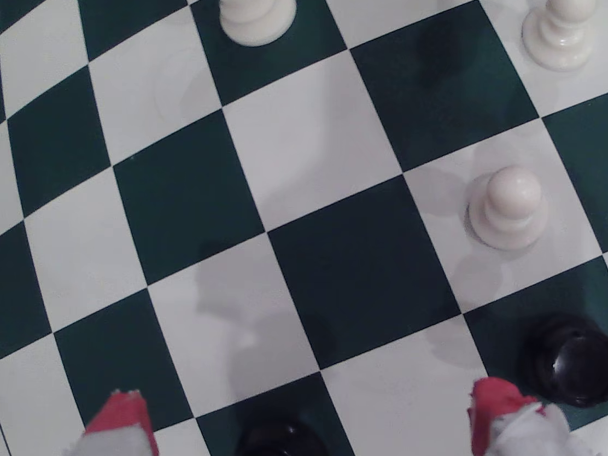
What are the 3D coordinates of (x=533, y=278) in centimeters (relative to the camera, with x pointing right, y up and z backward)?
(5.4, -1.2, -15.3)

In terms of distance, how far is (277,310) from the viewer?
0.167 meters

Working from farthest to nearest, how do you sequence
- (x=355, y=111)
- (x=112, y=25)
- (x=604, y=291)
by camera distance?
(x=112, y=25) → (x=355, y=111) → (x=604, y=291)

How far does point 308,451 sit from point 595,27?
0.130 metres

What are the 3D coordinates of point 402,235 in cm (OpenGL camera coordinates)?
(2.4, -0.2, -16.2)

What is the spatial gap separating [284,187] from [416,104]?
0.128 ft

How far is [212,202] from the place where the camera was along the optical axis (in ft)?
0.574

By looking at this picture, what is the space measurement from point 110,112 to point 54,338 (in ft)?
0.223

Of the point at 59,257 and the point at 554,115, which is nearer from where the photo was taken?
the point at 554,115

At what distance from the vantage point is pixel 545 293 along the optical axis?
0.152m

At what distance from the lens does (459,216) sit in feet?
0.522

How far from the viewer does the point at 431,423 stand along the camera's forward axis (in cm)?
15.3

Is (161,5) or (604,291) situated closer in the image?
(604,291)

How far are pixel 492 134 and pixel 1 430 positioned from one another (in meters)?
0.172

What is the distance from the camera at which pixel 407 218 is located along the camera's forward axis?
162 millimetres

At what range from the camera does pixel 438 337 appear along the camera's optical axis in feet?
0.512

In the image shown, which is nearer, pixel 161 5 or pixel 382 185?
pixel 382 185

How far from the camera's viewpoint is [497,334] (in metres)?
0.153

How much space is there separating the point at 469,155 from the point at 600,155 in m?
0.033

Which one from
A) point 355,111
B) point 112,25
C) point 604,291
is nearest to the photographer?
point 604,291

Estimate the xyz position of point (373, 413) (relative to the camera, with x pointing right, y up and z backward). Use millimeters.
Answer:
(16, -45, -157)

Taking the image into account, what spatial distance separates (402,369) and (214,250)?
0.057 metres

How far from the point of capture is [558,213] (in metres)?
0.154
